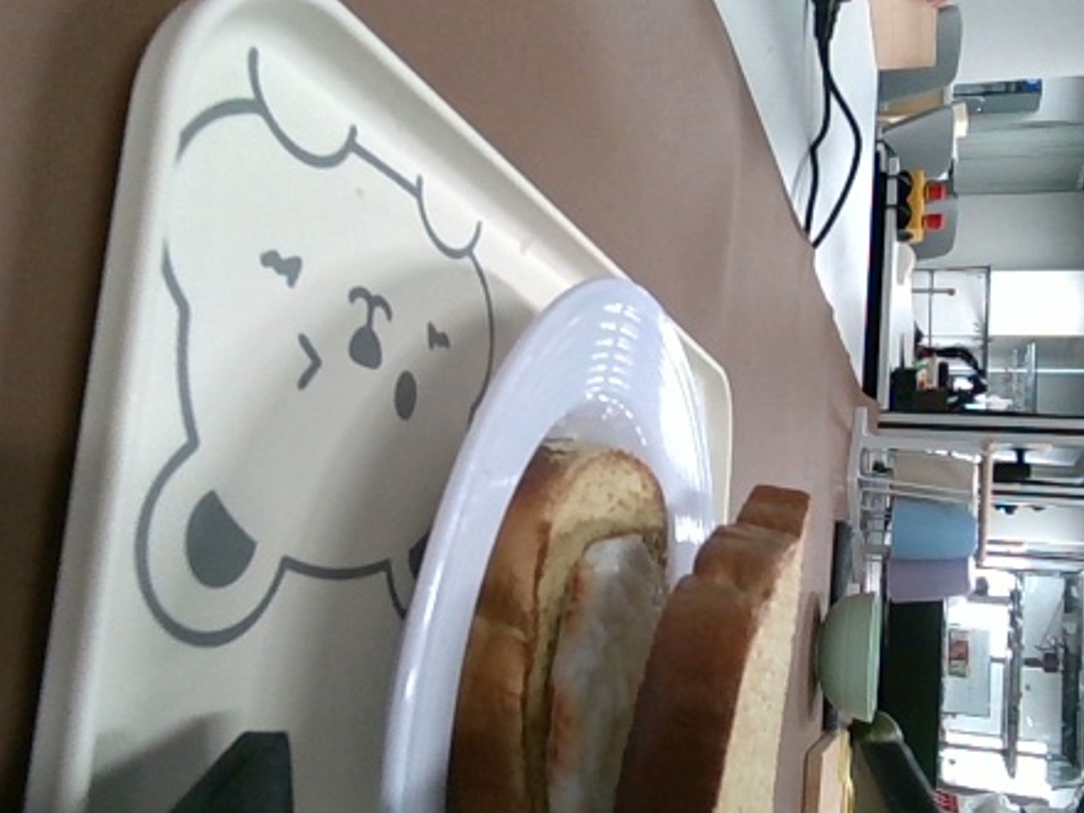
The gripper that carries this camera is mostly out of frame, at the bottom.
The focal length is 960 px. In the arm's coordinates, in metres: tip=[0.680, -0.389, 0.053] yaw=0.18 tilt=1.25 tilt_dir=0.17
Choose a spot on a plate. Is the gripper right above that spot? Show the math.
Plate: at (599, 368)
Spot straight below the gripper: (438, 769)
Gap right in the image ≈ 0.084 m
Gap up in the image ≈ 0.069 m
Image right, in the arm's axes = (cos(yaw), sin(yaw)) = (cos(0.18), sin(0.18)) = (0.984, 0.179)
Image up, in the arm's axes = (-sin(yaw), cos(yaw)) = (-0.179, 0.984)
Move = gap right · image right + gap up · image up = 0.084 · (0.984, 0.179) + 0.069 · (-0.179, 0.984) = (0.070, 0.083) m
Goal = tip + move = (0.680, -0.389) + (0.070, 0.083) = (0.750, -0.306) m
Distance to move = √(0.070² + 0.083²) = 0.109 m
Lined up (within 0.02 m)? 0.109 ≥ 0.02, so no
